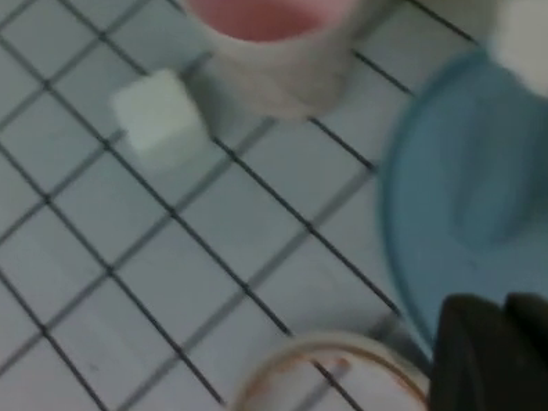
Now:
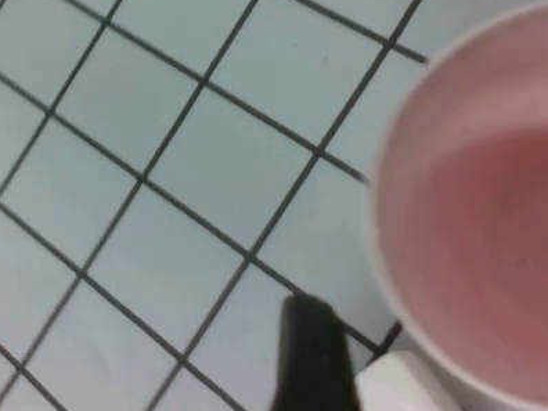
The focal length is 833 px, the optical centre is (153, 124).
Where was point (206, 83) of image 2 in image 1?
out of view
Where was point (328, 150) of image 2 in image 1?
out of view
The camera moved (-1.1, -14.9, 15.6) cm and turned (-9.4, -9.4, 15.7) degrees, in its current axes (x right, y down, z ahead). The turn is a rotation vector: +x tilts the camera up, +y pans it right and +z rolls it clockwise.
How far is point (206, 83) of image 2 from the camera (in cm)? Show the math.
Match in image 1: out of view, so can't triangulate
Estimated depth ≈ 25.8 cm
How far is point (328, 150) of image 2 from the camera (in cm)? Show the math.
Match in image 1: out of view, so can't triangulate
Estimated depth ≈ 23.8 cm
